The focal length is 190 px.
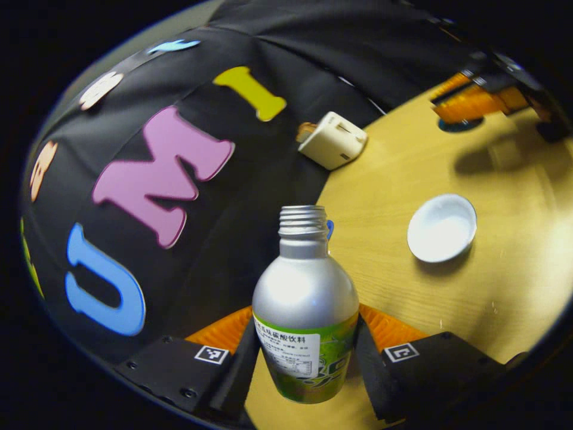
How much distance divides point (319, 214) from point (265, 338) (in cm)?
7.8

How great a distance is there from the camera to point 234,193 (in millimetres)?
482

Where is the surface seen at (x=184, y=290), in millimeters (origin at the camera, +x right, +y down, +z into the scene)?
(-262, 210, 394)

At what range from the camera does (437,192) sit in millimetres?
194

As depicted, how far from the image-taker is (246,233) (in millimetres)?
485

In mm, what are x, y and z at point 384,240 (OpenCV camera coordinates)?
(143, 43, 249)

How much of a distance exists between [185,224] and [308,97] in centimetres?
62.3

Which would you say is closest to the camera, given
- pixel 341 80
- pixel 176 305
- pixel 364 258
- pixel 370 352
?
pixel 370 352

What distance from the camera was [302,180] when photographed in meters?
0.577

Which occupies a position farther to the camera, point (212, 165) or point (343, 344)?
point (212, 165)

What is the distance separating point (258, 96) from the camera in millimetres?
499

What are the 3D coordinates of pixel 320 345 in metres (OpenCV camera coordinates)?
(0.014, 0.068, 0.067)

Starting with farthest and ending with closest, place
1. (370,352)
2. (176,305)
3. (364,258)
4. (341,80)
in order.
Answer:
(341,80) → (176,305) → (364,258) → (370,352)

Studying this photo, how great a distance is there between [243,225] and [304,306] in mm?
430

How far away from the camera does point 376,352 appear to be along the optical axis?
59mm

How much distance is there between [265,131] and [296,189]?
0.226m

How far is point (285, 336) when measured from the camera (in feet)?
0.229

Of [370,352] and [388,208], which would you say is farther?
[388,208]

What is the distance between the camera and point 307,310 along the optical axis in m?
0.070

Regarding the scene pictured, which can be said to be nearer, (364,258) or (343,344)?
(343,344)

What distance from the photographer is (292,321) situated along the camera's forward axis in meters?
0.070

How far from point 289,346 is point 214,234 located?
420 millimetres

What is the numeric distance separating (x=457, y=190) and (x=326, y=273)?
215mm
